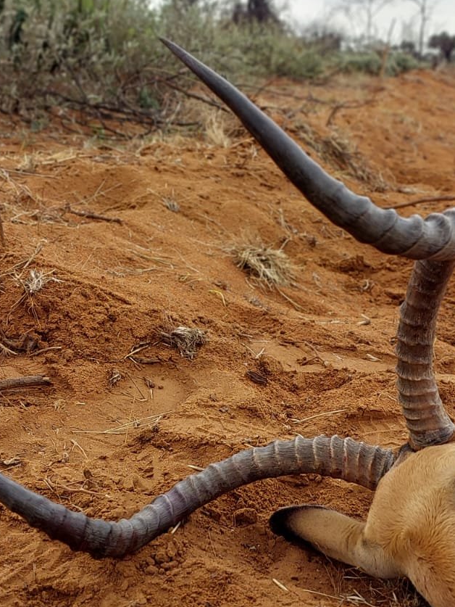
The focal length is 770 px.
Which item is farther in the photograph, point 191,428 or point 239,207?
point 239,207

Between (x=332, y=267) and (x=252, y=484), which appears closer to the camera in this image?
(x=252, y=484)

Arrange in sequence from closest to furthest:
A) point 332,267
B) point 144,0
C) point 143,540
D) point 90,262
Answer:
point 143,540 < point 90,262 < point 332,267 < point 144,0

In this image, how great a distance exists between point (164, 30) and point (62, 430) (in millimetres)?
6528

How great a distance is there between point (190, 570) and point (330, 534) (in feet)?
1.68

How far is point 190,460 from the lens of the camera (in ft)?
10.4

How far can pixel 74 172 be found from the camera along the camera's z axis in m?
5.65

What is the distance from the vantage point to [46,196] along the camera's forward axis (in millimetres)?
5256

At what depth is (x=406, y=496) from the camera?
2.49 metres

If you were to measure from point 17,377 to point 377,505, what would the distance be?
5.89 ft

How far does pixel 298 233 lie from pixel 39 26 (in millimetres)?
3397

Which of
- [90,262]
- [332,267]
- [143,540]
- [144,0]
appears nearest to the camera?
[143,540]

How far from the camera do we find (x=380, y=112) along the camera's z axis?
11.2 m

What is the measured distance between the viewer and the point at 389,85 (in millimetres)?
15979

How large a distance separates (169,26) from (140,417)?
21.2 ft

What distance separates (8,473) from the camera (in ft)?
9.87

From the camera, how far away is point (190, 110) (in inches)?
309

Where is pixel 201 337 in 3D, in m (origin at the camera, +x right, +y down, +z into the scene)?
(-0.13, 0.18, 3.97)

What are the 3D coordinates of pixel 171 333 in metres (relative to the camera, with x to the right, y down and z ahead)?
(-0.28, 0.16, 3.94)

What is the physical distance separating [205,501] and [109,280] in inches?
68.0

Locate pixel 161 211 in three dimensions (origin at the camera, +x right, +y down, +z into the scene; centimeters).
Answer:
(-45, -62, 532)

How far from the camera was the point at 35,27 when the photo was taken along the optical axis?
23.9 feet
